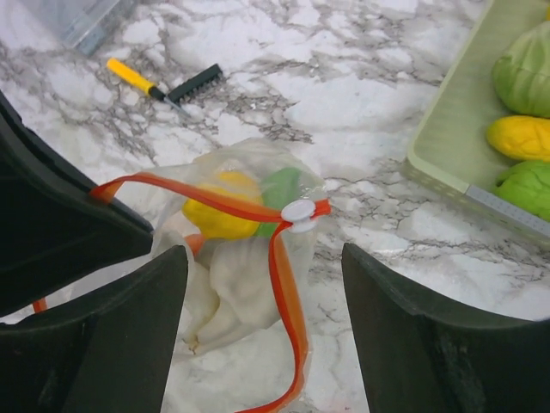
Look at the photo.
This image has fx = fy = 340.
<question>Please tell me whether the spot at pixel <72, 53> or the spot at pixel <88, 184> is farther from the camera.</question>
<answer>Farther: the spot at pixel <72, 53></answer>
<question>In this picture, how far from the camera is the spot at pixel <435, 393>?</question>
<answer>The camera is 6.6 cm from the spot at pixel <435, 393>.</answer>
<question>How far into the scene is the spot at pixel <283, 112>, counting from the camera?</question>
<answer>Roughly 42.5 cm.</answer>
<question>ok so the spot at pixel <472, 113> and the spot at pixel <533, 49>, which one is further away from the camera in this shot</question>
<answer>The spot at pixel <472, 113> is the more distant one.</answer>
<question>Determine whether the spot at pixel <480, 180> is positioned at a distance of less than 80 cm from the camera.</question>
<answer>Yep</answer>
